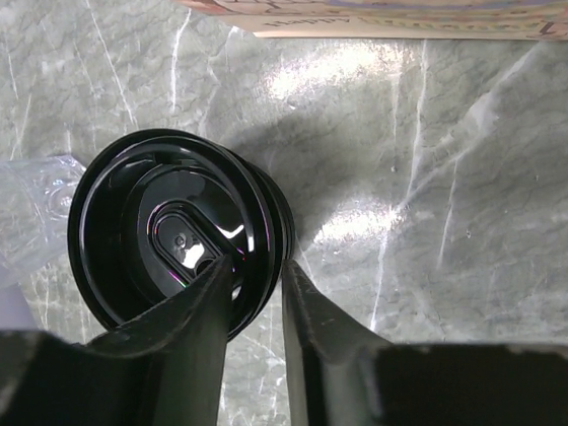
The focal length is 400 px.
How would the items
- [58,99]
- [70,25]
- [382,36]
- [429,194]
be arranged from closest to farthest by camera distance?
[382,36], [429,194], [70,25], [58,99]

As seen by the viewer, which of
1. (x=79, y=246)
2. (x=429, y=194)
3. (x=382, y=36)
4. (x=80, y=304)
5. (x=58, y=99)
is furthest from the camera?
(x=80, y=304)

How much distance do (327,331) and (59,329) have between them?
1.177 feet

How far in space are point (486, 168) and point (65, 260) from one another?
1.033ft

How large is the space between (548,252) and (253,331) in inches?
7.13

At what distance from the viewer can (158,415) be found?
0.059 metres

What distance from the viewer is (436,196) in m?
0.205

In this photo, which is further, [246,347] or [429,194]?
[246,347]

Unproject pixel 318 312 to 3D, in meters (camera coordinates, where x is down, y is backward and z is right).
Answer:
(0.023, -0.092, 0.008)

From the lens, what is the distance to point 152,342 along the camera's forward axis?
0.234 ft

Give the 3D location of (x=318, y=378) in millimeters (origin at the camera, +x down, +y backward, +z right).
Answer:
(19, -45, 4)

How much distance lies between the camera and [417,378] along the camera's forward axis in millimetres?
32

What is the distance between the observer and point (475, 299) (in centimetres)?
21.4

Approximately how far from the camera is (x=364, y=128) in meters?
0.208

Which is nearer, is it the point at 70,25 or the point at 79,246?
the point at 79,246

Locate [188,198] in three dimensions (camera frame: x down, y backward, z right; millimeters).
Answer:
(-6, -174, -42)

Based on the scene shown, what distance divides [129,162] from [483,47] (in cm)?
16.3

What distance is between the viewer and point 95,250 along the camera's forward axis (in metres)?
0.168

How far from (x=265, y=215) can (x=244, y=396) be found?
197 millimetres

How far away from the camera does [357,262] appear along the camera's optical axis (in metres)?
0.231

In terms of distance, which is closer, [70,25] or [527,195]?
[527,195]

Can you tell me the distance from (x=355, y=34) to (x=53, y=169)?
232 mm

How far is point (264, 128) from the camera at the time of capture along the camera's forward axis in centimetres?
22.7
